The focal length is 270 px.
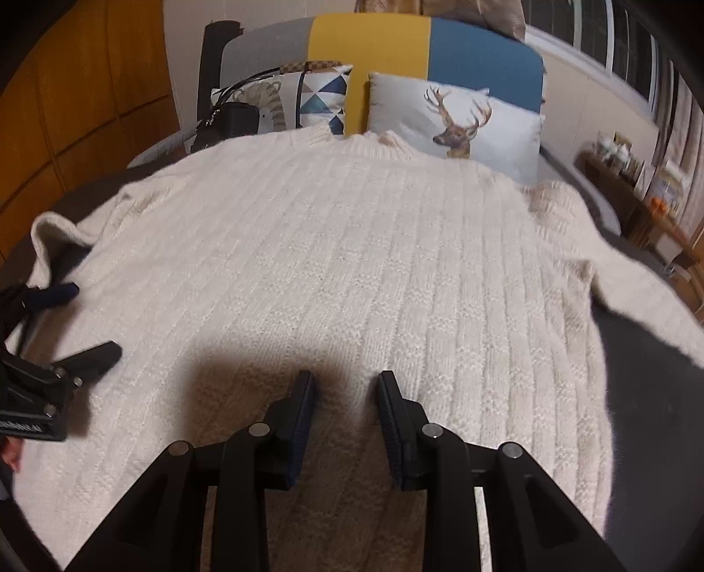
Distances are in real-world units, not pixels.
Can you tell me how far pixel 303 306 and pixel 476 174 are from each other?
0.840 ft

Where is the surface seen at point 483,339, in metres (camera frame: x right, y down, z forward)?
(0.075, 0.016, 0.134)

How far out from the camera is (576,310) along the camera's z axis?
0.145 metres

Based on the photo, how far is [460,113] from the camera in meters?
0.520

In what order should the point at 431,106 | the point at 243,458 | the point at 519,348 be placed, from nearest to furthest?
the point at 243,458
the point at 519,348
the point at 431,106

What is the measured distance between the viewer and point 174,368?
0.120 metres

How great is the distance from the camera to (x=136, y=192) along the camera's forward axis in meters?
0.209

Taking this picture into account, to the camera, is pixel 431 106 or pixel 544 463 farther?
pixel 431 106

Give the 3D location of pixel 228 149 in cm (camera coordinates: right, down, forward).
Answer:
(-15.8, -21.4, 29.4)

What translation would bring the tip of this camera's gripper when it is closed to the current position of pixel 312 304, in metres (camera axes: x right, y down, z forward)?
(-0.019, -0.039, 0.019)

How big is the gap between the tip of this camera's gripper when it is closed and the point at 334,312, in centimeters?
3.9

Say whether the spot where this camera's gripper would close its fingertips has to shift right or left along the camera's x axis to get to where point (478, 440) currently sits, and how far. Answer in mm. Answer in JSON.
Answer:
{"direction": "right", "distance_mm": 57}

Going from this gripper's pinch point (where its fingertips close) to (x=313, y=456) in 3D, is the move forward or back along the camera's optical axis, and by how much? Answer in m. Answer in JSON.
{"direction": "back", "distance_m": 0.030}

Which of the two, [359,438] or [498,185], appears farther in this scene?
[498,185]

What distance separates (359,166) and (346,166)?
1.4 cm

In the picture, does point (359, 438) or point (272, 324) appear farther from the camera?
point (272, 324)

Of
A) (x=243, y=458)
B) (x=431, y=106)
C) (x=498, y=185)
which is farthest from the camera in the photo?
(x=431, y=106)

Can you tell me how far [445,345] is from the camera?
13.2cm

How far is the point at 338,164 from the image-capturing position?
255 mm

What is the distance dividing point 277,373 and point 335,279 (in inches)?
2.60

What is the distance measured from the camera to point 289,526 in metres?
0.080

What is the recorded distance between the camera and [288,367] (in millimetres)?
125

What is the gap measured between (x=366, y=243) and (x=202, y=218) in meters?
0.145

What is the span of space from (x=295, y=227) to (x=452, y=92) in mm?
691

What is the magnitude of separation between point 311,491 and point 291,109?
83.4 centimetres

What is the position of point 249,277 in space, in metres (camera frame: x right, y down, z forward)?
(-0.060, -0.020, 0.161)

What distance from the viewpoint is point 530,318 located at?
142 mm
